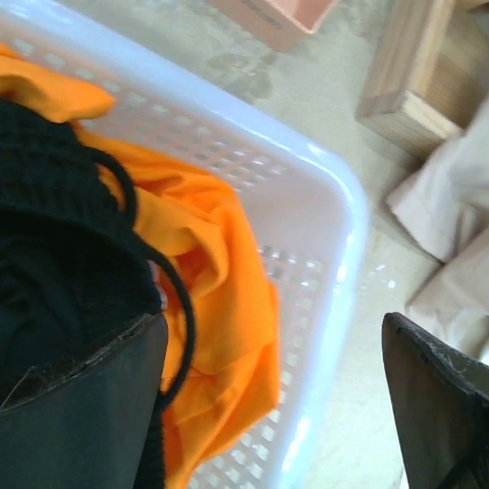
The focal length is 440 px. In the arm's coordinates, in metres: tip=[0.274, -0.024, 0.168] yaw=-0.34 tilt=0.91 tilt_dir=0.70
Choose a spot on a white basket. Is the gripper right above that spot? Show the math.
White basket: at (176, 116)
Spot straight below the gripper: (187, 286)
Error right in the image ≈ -0.012 m
Error up in the image ≈ 0.077 m
Image right, in the arm's axes = (cos(yaw), sin(yaw)) = (cos(-0.34), sin(-0.34)) = (0.943, -0.333)
Image up, in the arm's axes = (-sin(yaw), cos(yaw)) = (0.333, 0.943)
Move = error right * image right + error up * image up = -0.012 * (0.943, -0.333) + 0.077 * (0.333, 0.943) = (0.014, 0.077) m
New position = tip + move = (0.274, -0.024) + (0.014, 0.077) = (0.288, 0.053) m
Length of the move = sqrt(0.014^2 + 0.077^2) = 0.078 m
Lined up (within 0.02 m)? 0.078 >= 0.02, so no
